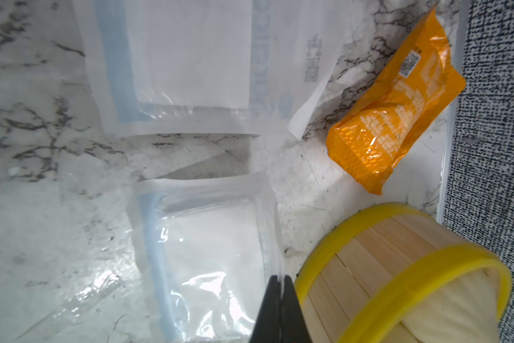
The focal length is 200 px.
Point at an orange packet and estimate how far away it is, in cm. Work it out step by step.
Location: (419, 83)
Endpoints: (347, 171), (449, 48)
Size in pixels = √((449 - 347)² + (171 - 48)²) = 160 px
Actual size ≈ 9.6 cm
Depth = focal length · actual size / size in pixels = 200 · 9.6 / 160 = 12.0 cm
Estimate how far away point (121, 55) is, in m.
0.087
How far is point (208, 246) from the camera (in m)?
0.123
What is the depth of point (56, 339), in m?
0.115
